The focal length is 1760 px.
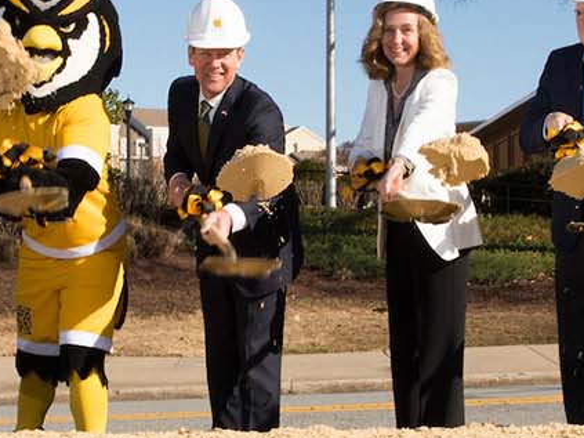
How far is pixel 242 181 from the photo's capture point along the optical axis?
514 centimetres

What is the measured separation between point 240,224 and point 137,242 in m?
15.2

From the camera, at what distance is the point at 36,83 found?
5.22 m

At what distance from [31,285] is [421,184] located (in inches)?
49.4

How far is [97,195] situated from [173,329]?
30.8 ft

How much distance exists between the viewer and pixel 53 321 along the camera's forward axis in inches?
212

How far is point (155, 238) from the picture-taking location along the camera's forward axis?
2057 centimetres

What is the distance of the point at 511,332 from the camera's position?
14.0 meters

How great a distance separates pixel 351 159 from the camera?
5749 mm

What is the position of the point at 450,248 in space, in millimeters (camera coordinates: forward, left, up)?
(5546, -496, -91)

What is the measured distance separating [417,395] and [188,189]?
998mm

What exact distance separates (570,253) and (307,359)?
21.2 ft

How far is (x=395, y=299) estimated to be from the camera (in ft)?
18.6

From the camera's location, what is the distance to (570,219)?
5703 mm

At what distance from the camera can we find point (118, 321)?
5.40 metres

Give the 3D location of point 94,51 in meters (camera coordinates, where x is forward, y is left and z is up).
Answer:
(5.32, 0.60, 0.50)

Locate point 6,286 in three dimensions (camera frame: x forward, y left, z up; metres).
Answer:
(18.23, 2.97, -0.70)
